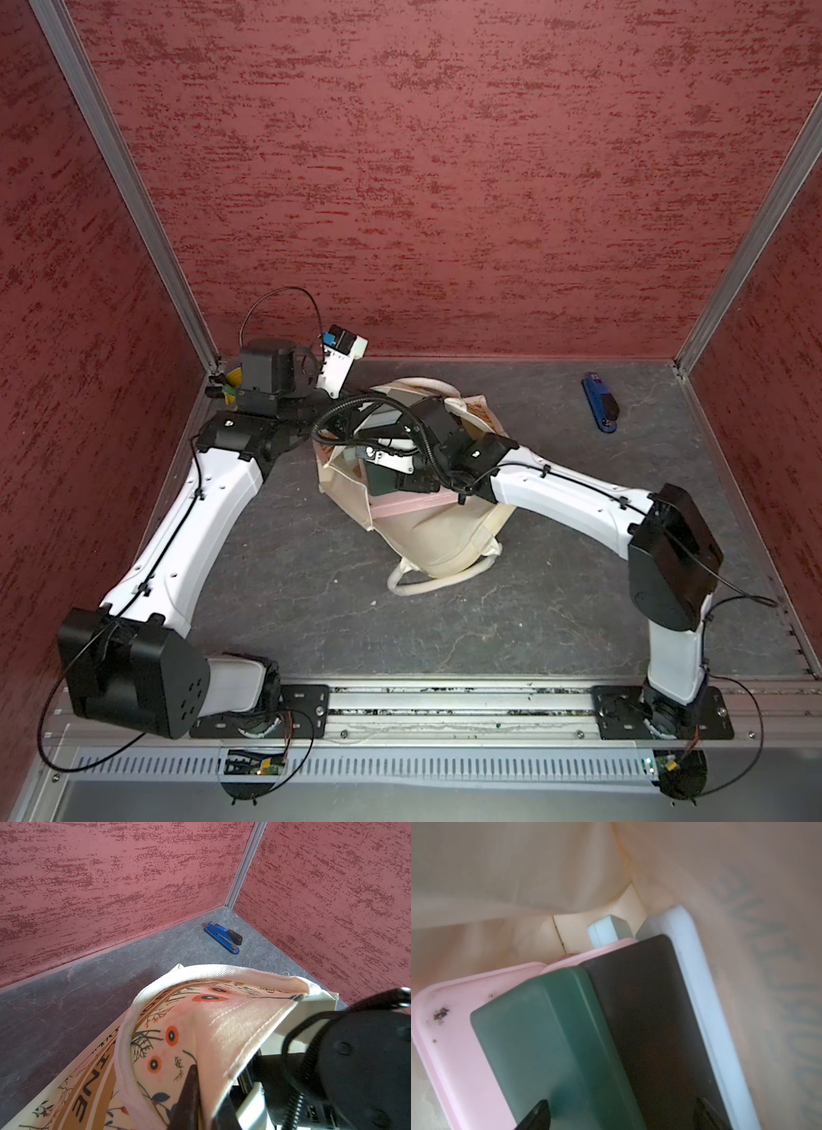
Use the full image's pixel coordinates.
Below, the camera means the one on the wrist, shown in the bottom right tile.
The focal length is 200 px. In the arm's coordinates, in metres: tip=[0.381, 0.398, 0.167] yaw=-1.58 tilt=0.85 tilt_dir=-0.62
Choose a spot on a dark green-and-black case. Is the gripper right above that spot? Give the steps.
Dark green-and-black case: pixel (552, 1039)
Where the gripper would land: (618, 1113)
Offset right in the image ≈ -0.031 m
Offset up in the image ≈ 0.031 m
Image right, in the arm's axes = (cos(yaw), sin(yaw)) = (cos(-1.58), sin(-1.58)) = (-0.009, -1.000)
Image up, in the arm's axes = (-sin(yaw), cos(yaw)) = (1.000, -0.009)
Move = offset right × image right + offset up × image up = -0.031 × (-0.009, -1.000) + 0.031 × (1.000, -0.009) = (0.031, 0.031) m
New position = tip + move = (0.381, 0.398) + (0.031, 0.031) = (0.412, 0.429) m
Length of the move = √(0.031² + 0.031²) = 0.044 m
Lined up (within 0.02 m)? 0.044 ≥ 0.02, so no
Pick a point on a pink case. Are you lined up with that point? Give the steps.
Pink case: pixel (457, 1039)
Where the gripper would land: (618, 1113)
Offset right in the image ≈ -0.069 m
Offset up in the image ≈ 0.030 m
Image right, in the arm's axes = (cos(yaw), sin(yaw)) = (cos(-1.58), sin(-1.58)) = (-0.009, -1.000)
Image up, in the arm's axes = (-sin(yaw), cos(yaw)) = (1.000, -0.009)
Move = offset right × image right + offset up × image up = -0.069 × (-0.009, -1.000) + 0.030 × (1.000, -0.009) = (0.031, 0.069) m
New position = tip + move = (0.381, 0.398) + (0.031, 0.069) = (0.412, 0.467) m
Length of the move = √(0.031² + 0.069²) = 0.076 m
Lined up (within 0.02 m)? 0.076 ≥ 0.02, so no
